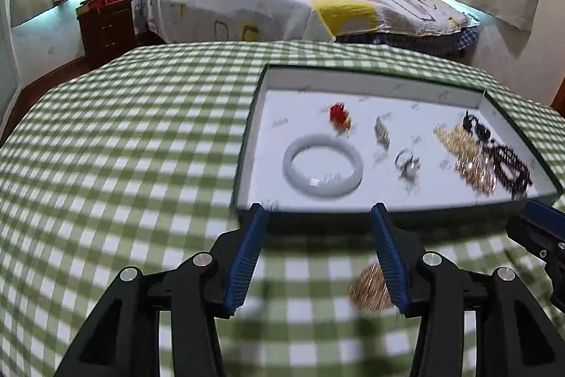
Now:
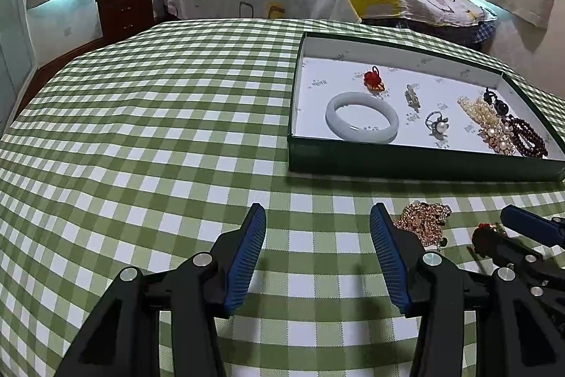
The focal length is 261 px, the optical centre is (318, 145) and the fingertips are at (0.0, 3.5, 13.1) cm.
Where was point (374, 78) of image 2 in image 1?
[339, 115]
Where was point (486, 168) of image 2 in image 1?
[458, 214]
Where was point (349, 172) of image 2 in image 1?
[305, 231]
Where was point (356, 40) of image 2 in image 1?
[322, 70]
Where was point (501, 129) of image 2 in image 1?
[480, 162]
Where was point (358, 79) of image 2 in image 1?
[322, 114]
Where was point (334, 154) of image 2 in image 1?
[286, 217]
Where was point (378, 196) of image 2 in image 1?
[335, 258]
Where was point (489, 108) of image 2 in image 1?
[467, 137]
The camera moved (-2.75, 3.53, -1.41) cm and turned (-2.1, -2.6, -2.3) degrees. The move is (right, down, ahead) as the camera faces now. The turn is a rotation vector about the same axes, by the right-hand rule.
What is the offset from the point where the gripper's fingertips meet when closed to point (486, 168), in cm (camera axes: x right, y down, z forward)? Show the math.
Same point in image 1: (458, 214)
Lens distortion: too large to triangulate
Depth ≈ 18.9 cm
Right of the camera ≈ 14.4 cm
Down from the camera ≈ 1.9 cm
From the fingertips = (right, down, depth) - fingertips = (14.4, 1.9, 18.9) - (0.0, 3.5, 13.1) = (14.4, -1.6, 5.8) cm
Between the fingers? no
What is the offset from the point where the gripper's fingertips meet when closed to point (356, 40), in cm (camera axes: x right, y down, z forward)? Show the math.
Same point in image 1: (322, 70)
Lens distortion: too large to triangulate
Depth ≈ 32.6 cm
Right of the camera ≈ 5.1 cm
Down from the camera ≈ -14.1 cm
From the fingertips = (right, down, depth) - fingertips = (5.1, -14.1, 32.6) - (0.0, 3.5, 13.1) = (5.1, -17.6, 19.5) cm
Between the fingers? no
